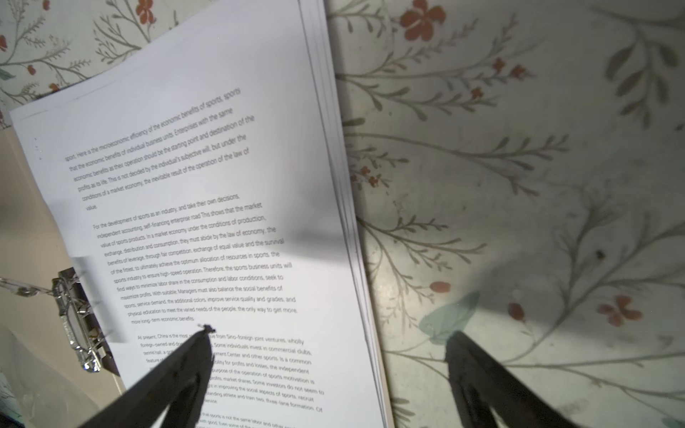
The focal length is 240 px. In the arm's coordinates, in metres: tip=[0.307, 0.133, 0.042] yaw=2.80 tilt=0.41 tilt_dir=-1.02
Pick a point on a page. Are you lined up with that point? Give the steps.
Page: at (177, 155)
Where the gripper would land: (347, 301)
Error right in the picture: about -0.100 m
Error up in the picture: about 0.069 m
Picture right, in the arm's axes = (cos(yaw), sin(yaw)) = (cos(2.80), sin(2.80)) = (-0.942, 0.335)
Picture up, in the arm's axes = (-sin(yaw), cos(yaw)) = (-0.335, -0.942)
Move = error right * picture right + error up * picture up = -0.100 * (-0.942, 0.335) + 0.069 * (-0.335, -0.942) = (0.071, -0.098) m
New position = tip + move = (0.307, 0.133) + (0.071, -0.098) = (0.378, 0.035) m
Distance to move = sqrt(0.071^2 + (-0.098)^2) = 0.121 m
Lined up (within 0.02 m)? 0.121 >= 0.02, so no
